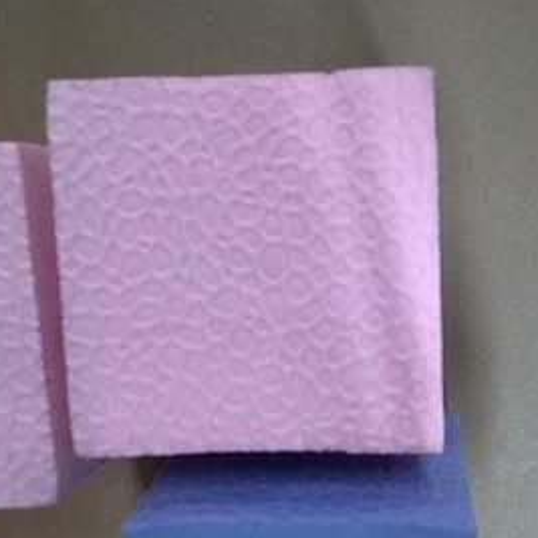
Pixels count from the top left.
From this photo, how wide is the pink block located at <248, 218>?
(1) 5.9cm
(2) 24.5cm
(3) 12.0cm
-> 1
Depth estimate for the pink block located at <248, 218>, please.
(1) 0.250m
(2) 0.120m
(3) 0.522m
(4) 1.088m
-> 2
